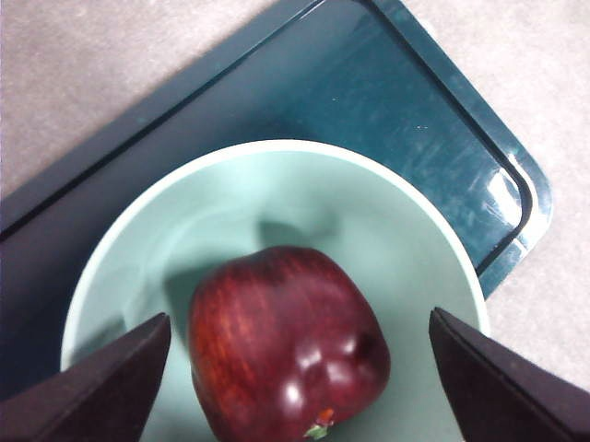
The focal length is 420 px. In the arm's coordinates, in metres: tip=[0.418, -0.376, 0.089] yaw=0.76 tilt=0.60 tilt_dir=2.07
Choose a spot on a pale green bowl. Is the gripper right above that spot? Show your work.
Pale green bowl: at (251, 197)
Going straight down, the gripper lands at: (305, 322)
Offset right in the picture ≈ -0.015 m
Offset up in the picture ≈ 0.046 m
Picture right, in the arm's axes = (cos(yaw), sin(yaw)) = (cos(0.76), sin(0.76)) = (0.725, 0.689)
Picture up, in the arm's axes = (-sin(yaw), cos(yaw)) = (-0.689, 0.725)
Move = offset right × picture right + offset up × picture up = -0.015 × (0.725, 0.689) + 0.046 × (-0.689, 0.725) = (-0.043, 0.023) m
New position = tip + move = (0.418, -0.376) + (-0.043, 0.023) = (0.375, -0.353) m
Length of the move = √((-0.043)² + 0.023²) = 0.049 m
Lined up (within 0.02 m)? 0.049 ≥ 0.02, so no
